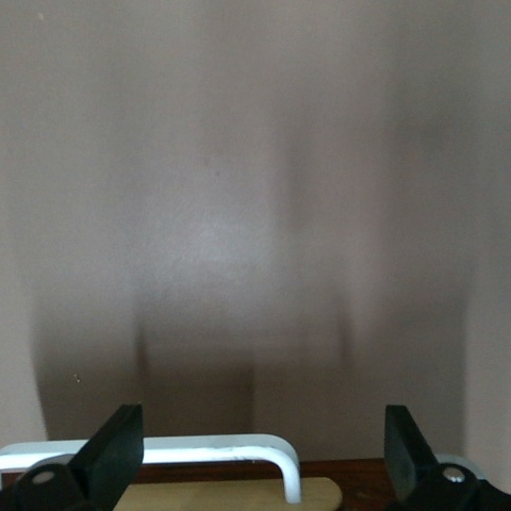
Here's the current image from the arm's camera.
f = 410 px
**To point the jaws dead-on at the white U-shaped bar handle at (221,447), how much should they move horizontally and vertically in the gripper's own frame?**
To center the white U-shaped bar handle at (221,447) on the tool axis, the gripper moves 2.4 cm left and 3.6 cm down.

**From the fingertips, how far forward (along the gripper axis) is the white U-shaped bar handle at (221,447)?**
The white U-shaped bar handle at (221,447) is 3.9 cm ahead.

